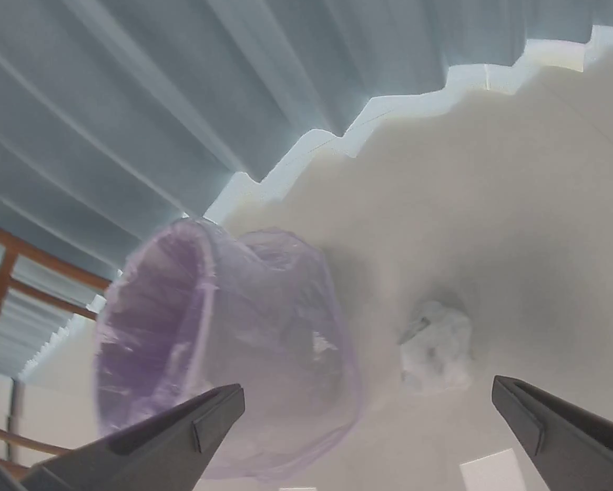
- Any idea how far the spot at pixel column 201, row 316 is from the spot at pixel column 331, row 51 (inches)? Roughly is fine. Tell me briefly.
- Around 20 inches.
- Any idea how far the spot at pixel column 455, row 220 is from the spot at pixel column 378, row 340 (inches)? Roughly is fine. Tell me briefly.
- Around 8 inches.
- Any idea how far the spot at pixel column 136, row 311 is from the spot at pixel column 210, row 146 (inches)? Roughly is fine. Tell me briefly.
- Around 18 inches.
- Depth estimate for the spot at pixel column 210, row 146, please. Give it in inches. Roughly is fine. Tell me briefly.
- Roughly 25 inches from the viewpoint.
- Taking the spot at pixel column 201, row 316 as the reference, how far behind it is the spot at pixel column 516, row 228 in depth (inches)? Roughly is fine. Tell me briefly.
- 4 inches.
- Tell me the distance from the viewpoint to the spot at pixel column 136, row 311. Give it in inches. Roughly is fine. Tell me briefly.
- 12 inches.
- Judging by depth only, is the spot at pixel column 331, row 51 nearer to the viewer than the spot at pixel column 378, row 340?
- no
- The spot at pixel column 455, row 220 — depth (inches)? Roughly is fine. Tell me briefly.
- Roughly 14 inches.
